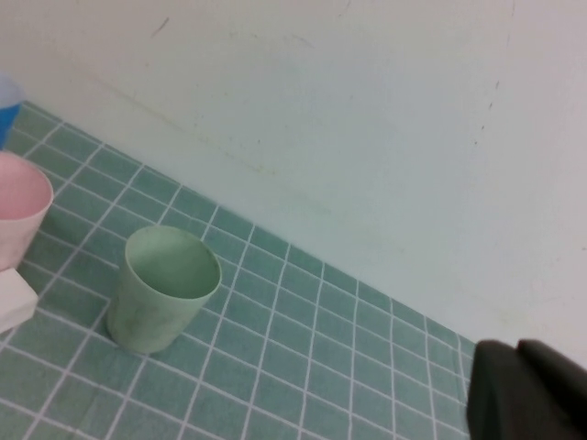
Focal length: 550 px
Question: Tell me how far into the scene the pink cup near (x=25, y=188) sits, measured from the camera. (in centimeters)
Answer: Its depth is about 43.6 centimeters.

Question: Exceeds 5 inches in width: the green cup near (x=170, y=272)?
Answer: No

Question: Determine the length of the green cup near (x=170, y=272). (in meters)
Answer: 0.106 meters, roughly.

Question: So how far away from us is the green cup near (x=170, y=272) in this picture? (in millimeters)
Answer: Close to 485 millimeters.

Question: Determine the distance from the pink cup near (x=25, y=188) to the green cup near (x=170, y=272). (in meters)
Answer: Around 0.133 meters, point to point.

